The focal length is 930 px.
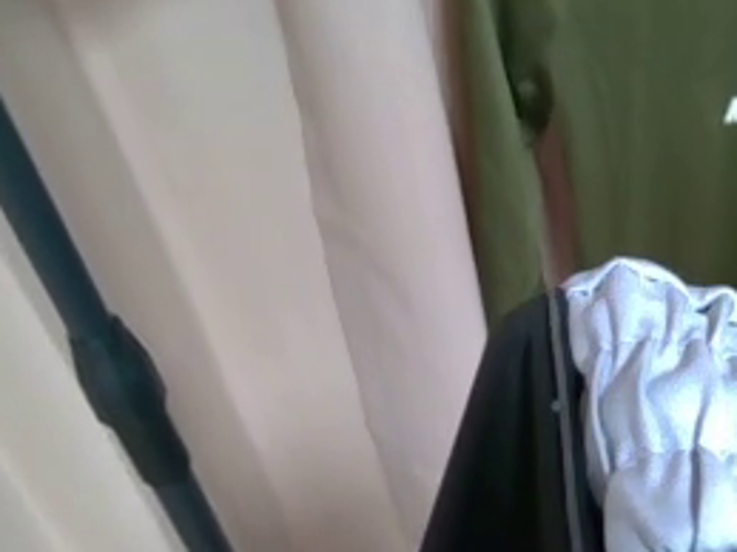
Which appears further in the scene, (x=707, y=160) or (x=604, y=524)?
(x=707, y=160)

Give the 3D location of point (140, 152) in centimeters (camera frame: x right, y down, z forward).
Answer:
(-14.7, -8.1, 66.6)

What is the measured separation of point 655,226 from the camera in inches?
26.03

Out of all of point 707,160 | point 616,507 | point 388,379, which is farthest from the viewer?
point 388,379

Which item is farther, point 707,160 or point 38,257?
point 707,160

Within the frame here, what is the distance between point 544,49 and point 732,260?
0.673ft

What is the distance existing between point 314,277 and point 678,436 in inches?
26.38

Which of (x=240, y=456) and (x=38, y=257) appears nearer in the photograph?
(x=38, y=257)

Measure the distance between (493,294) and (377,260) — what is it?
12.1cm

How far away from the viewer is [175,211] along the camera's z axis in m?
0.70

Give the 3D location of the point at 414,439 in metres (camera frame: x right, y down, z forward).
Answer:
(0.042, 0.143, 0.807)

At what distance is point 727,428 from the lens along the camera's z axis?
0.257 ft

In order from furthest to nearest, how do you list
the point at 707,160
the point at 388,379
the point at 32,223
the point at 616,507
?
the point at 388,379, the point at 707,160, the point at 32,223, the point at 616,507

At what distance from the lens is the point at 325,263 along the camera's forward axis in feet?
2.41

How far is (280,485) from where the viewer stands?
89.7cm

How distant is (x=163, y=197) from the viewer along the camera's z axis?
689mm

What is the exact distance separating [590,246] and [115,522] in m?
0.44

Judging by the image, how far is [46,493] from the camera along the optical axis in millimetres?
753

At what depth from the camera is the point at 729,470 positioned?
7.5 cm

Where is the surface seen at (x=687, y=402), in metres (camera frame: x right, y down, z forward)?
(0.029, 0.011, 0.081)

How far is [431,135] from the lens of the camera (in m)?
0.60

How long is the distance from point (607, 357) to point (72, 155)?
591 mm
